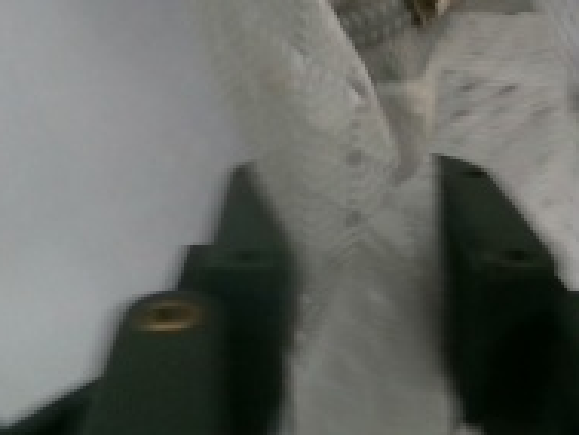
depth of pixel (99, 163)
Give it in cm.
=> 14.7
depth of pixel (111, 56)
Give it in cm.
=> 15.2
depth of pixel (4, 197)
Give it in cm.
=> 13.7
depth of pixel (75, 335)
Give it in cm.
=> 13.8
depth of pixel (7, 332)
Give it in cm.
=> 13.3
depth of pixel (114, 191)
Give it in cm.
=> 14.7
